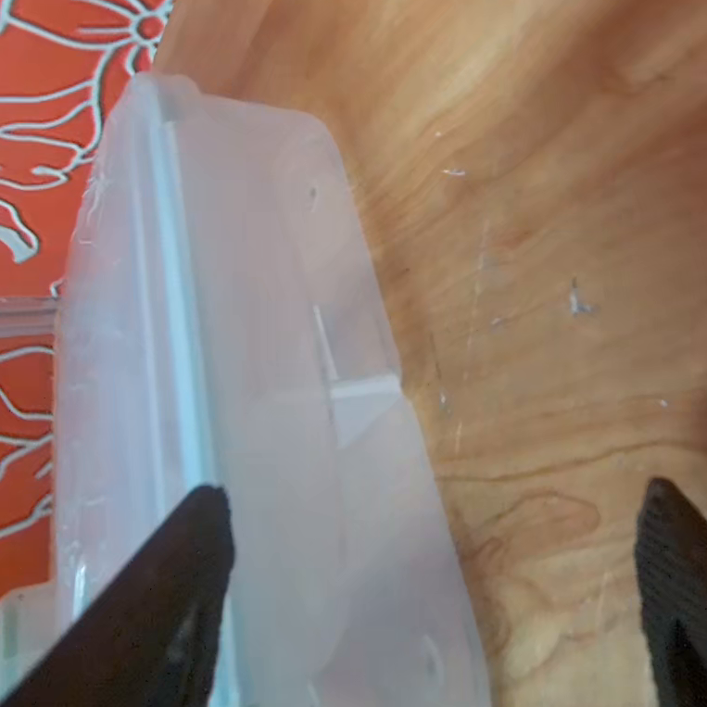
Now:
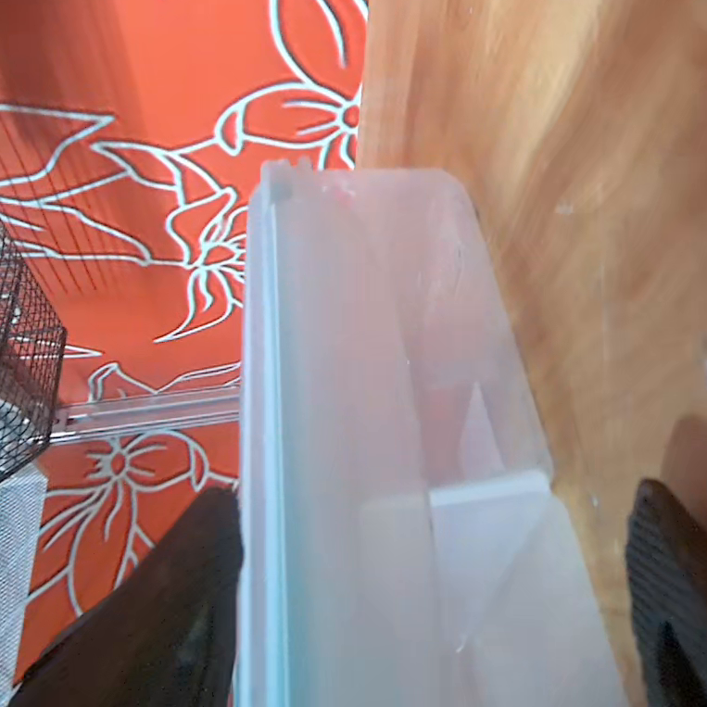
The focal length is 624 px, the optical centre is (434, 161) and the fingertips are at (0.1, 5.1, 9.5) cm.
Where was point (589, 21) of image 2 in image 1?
[511, 32]
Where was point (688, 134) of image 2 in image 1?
[587, 140]
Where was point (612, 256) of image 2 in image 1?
[499, 215]
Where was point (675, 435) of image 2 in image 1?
[534, 346]
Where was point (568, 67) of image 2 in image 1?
[482, 61]
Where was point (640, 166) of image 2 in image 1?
[540, 153]
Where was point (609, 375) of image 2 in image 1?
[477, 303]
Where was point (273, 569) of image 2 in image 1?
[190, 469]
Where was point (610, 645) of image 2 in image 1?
[442, 503]
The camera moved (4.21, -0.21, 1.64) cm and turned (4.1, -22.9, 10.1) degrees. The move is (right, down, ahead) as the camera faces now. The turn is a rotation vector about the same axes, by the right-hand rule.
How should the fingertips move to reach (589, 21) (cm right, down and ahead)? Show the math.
Same point in image 1: (511, 32)
Lens distortion: small
With the camera's turn undone = (511, 32) rotated by (-4.1, 22.9, -10.1) degrees = (764, 27)
Shift in x = 764 - 589 = 175 px
Pixels from centre = 764 - 434 = 330 px
Depth = (focal length * move right - pixels from centre * move ahead) / shift = (624 * 4.21 - 330 * 1.64) / 175 = (2627.04 - 541.2) / 175 = 2085.84 / 175 = 11.9 cm
Right of the camera: about 3.0 cm
Down from the camera: about -2.5 cm
Offset = (right, down, depth) - fingertips = (3.0, -2.5, 11.9) - (0.1, 5.1, 9.5) = (2.9, -7.6, 2.4) cm
Between the fingers? no
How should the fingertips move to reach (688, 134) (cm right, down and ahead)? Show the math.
Same point in image 1: (587, 140)
Lens distortion: small
With the camera's turn undone = (587, 140) rotated by (-4.1, 22.9, -10.1) degrees = (893, 128)
Shift in x = 893 - 688 = 205 px
Pixels from centre = 893 - 434 = 459 px
Depth = (focal length * move right - pixels from centre * move ahead) / shift = (624 * 4.21 - 459 * 1.64) / 205 = (2627.04 - 752.76) / 205 = 1874.28 / 205 = 9.1 cm
Right of the camera = (x - centre x) * depth / focal length = (688 - 434) * 9.1 / 624 = 3.7 cm
Down from the camera = (y - centre y) * depth / focal length = (134 - 161) * 9.1 / 624 = -0.4 cm
Offset = (right, down, depth) - fingertips = (3.7, -0.4, 9.1) - (0.1, 5.1, 9.5) = (3.6, -5.5, -0.4) cm
Between the fingers? no
